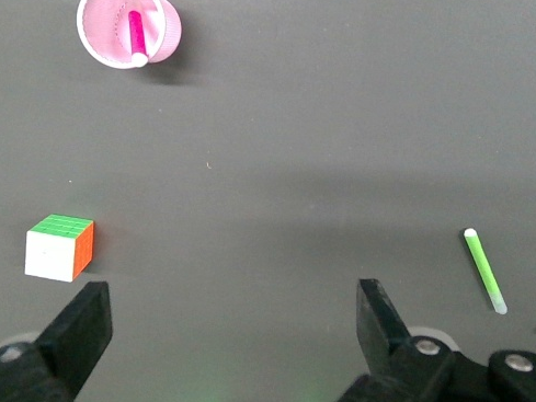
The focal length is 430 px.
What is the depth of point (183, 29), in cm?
51.8
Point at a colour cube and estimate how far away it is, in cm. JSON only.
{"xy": [59, 242], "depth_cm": 52.1}
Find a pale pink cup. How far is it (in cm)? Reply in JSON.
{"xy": [106, 3], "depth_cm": 46.0}
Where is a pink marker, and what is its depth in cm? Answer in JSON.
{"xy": [140, 58], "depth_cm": 41.8}
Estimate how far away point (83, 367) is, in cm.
12.6
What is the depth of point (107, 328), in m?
0.153
